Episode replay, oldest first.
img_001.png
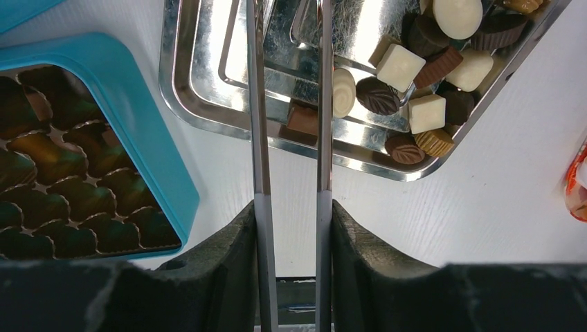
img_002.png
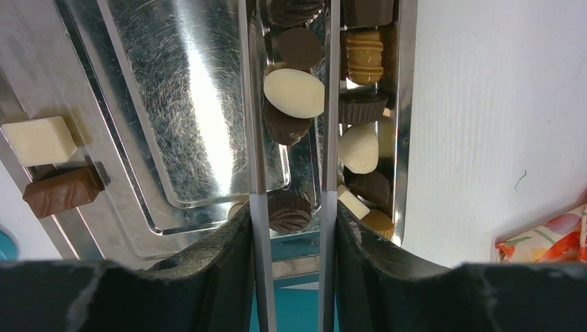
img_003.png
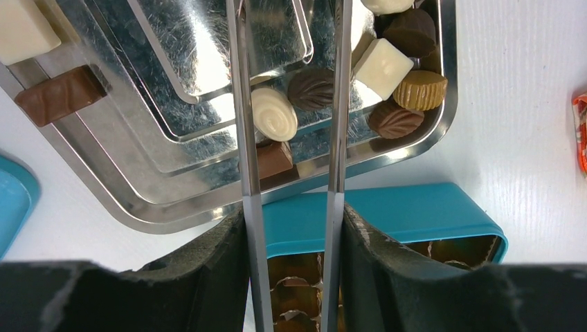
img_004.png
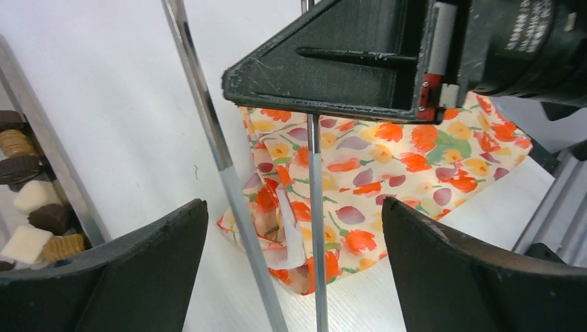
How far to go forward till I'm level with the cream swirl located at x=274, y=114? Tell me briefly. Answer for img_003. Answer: 7 cm.
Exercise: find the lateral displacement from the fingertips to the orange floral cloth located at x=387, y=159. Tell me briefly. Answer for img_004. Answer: Best guess: 11 cm right.
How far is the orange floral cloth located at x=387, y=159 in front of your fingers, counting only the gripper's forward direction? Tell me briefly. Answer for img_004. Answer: 15 cm from the fingertips.
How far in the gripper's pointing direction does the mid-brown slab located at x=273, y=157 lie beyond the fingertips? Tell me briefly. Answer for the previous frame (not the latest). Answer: Roughly 5 cm ahead of the tips.
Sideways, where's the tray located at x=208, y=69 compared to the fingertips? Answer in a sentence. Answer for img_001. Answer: It comes to 7 cm left.
